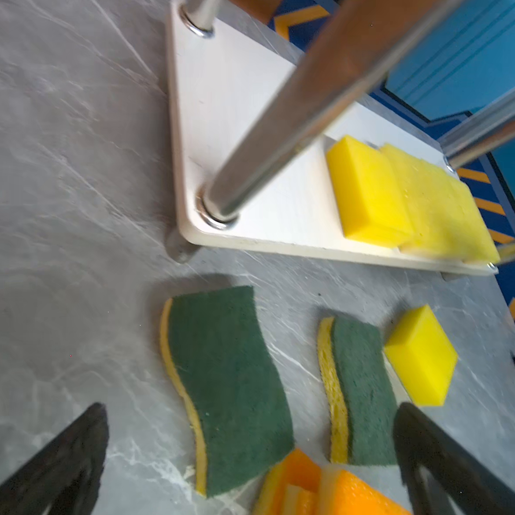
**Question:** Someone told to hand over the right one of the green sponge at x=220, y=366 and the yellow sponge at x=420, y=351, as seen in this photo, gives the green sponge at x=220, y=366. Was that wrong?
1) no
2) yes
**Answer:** 2

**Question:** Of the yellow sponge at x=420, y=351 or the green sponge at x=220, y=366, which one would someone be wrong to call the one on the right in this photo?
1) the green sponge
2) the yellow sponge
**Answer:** 1

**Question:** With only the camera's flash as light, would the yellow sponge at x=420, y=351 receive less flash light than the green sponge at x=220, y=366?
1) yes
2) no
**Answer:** 1

